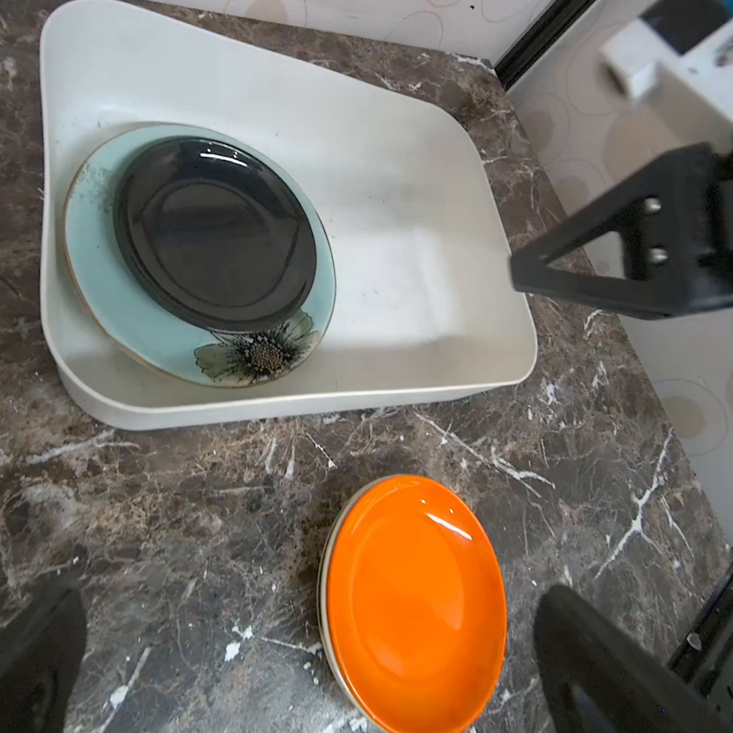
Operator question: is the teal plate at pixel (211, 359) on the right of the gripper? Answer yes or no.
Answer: No.
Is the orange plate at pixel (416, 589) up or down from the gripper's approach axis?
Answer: Down.
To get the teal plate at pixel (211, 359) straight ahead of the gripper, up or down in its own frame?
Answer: Down.
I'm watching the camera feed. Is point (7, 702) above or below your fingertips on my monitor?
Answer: Below.
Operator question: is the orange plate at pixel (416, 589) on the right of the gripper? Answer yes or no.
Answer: Yes.
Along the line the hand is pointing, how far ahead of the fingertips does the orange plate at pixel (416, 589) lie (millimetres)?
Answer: 164 millimetres.
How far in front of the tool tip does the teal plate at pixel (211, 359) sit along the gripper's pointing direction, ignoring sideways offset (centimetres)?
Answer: 21.9 centimetres.
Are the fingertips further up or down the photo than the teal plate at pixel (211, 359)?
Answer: Down.
